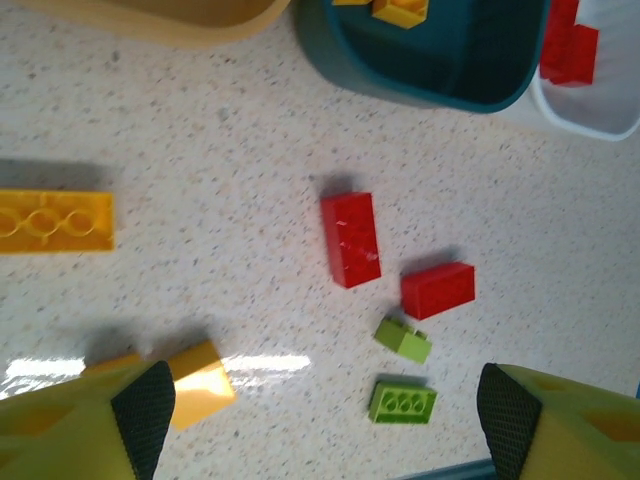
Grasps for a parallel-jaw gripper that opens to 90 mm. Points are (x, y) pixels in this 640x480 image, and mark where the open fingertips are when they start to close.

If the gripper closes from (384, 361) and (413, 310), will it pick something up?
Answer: Yes

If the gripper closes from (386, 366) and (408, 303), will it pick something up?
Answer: Yes

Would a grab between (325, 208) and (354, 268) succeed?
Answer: No

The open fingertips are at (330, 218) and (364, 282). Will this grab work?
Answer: No

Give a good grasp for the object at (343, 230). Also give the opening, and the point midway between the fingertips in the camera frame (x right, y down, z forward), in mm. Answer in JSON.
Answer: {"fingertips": [[340, 295], [348, 176]], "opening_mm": 88, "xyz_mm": [18, -2, 288]}

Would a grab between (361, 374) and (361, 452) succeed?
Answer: No

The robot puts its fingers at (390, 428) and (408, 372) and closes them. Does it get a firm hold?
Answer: Yes

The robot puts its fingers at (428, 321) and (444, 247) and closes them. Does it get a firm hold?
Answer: Yes

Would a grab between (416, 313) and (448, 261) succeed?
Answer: No

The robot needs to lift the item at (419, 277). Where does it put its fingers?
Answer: [[429, 245], [434, 326]]

